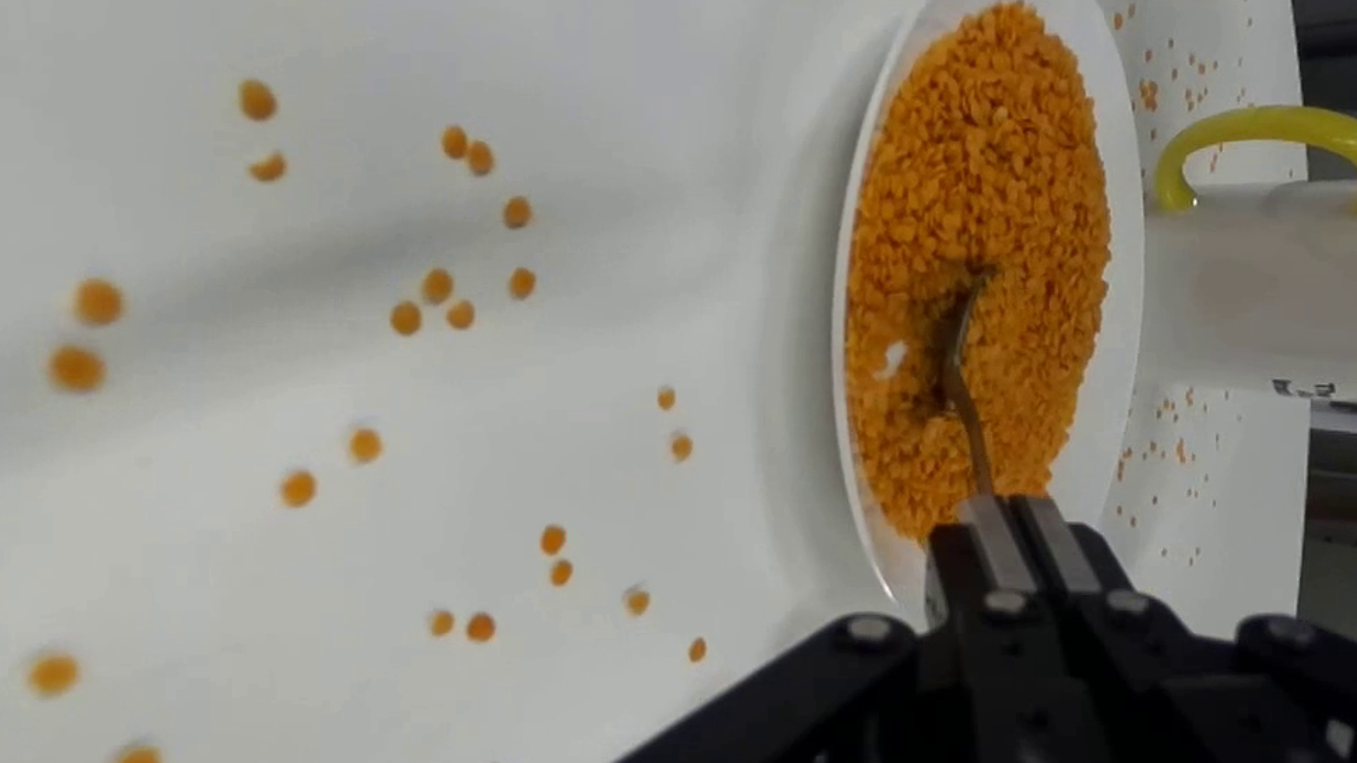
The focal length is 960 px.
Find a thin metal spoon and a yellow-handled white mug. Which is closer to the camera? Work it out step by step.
Thin metal spoon: at (956, 391), depth: about 23.2 cm
Yellow-handled white mug: at (1286, 263), depth: about 33.1 cm
Compare the depths: 23.2 < 33.1
Answer: thin metal spoon
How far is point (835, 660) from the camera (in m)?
0.115
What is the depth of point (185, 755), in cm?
11.6
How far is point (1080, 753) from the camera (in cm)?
9.1
